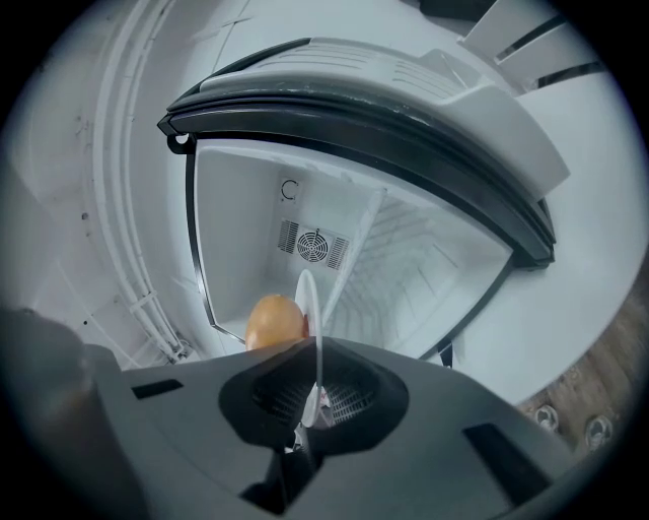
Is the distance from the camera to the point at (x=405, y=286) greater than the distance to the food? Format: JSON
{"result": true}
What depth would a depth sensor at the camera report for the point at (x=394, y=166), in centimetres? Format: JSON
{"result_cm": 11.0}
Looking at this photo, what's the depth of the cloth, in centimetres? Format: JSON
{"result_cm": null}
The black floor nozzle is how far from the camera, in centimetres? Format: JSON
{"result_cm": null}
